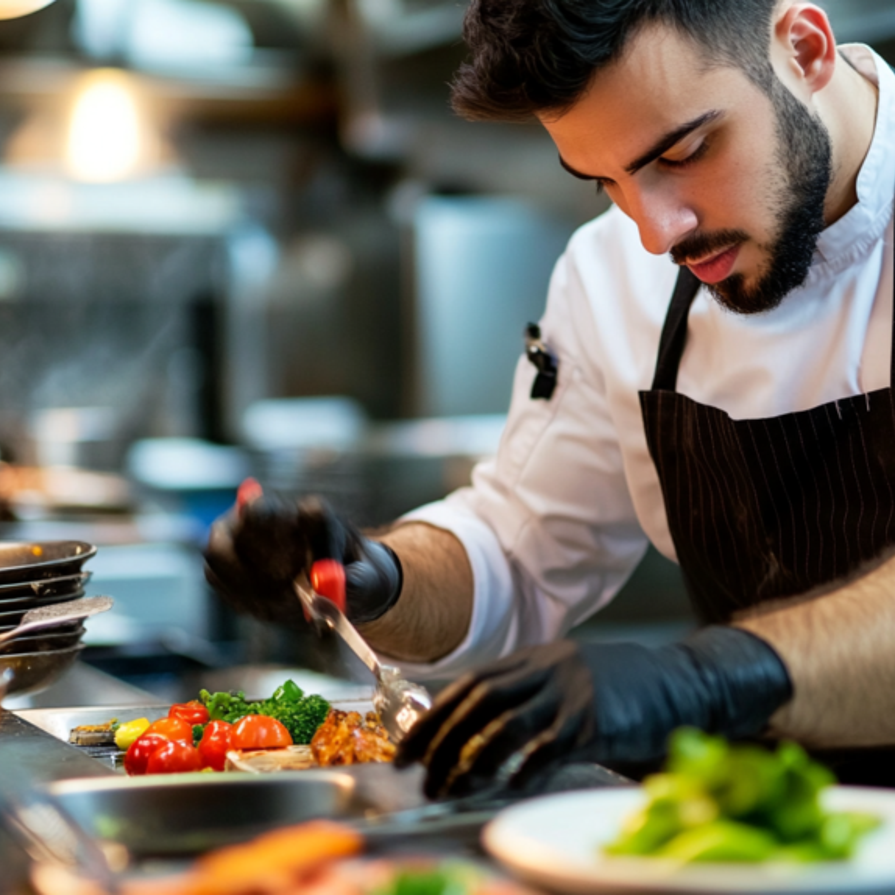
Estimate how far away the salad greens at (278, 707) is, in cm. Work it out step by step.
Edge pixels: (201, 689), (321, 723)
True span ≈ 12.9 cm
Span in pixels = √((321 − 201)² + (723 − 689)²) = 125 px
Focal length ≈ 1510 px
Depth = focal length × true span / span in pixels = 1510 × 12.9 / 125 = 155.8 cm
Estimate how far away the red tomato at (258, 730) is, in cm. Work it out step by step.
Edge pixels: (231, 737), (290, 734)
True span ≈ 5.8 cm
Span in pixels = √((290 − 231)² + (737 − 734)²) = 59 px
Depth = focal length × true span / span in pixels = 1510 × 5.8 / 59 = 148.4 cm
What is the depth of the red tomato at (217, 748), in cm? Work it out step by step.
Edge pixels: (223, 720), (206, 767)
True span ≈ 4.7 cm
Span in pixels = √((223 − 206)² + (767 − 720)²) = 50 px
Depth = focal length × true span / span in pixels = 1510 × 4.7 / 50 = 141.9 cm
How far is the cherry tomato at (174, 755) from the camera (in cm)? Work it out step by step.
Edge pixels: (147, 761), (201, 757)
True span ≈ 5.1 cm
Span in pixels = √((201 − 147)² + (761 − 757)²) = 54 px
Depth = focal length × true span / span in pixels = 1510 × 5.1 / 54 = 142.6 cm
